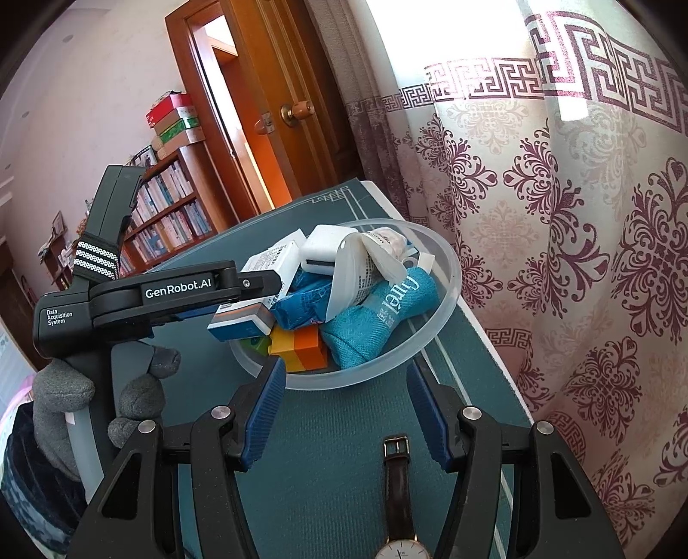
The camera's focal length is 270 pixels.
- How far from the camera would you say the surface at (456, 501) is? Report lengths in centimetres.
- about 4.4 cm
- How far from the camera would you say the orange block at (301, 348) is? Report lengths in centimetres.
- about 19.4 cm
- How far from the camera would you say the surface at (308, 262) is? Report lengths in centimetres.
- about 24.2 cm
